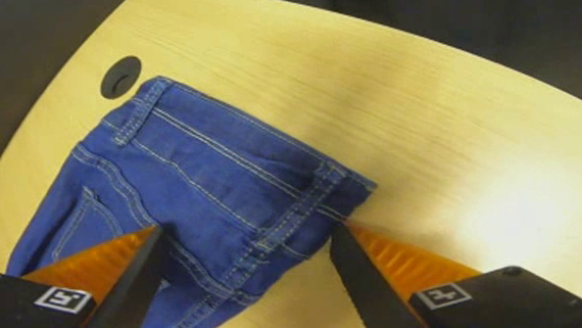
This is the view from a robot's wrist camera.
> Depth reading at the wooden table located at <508, 144>? Use cm. A rough figure will do. Leave out the unit.
14
> distance from camera to the spot at pixel <318, 85>? Use cm. A rough figure will do. Leave out the unit.
17
> The spot at pixel <479, 115> is how far from the camera? Use cm. A rough figure will do. Leave out the unit.
14
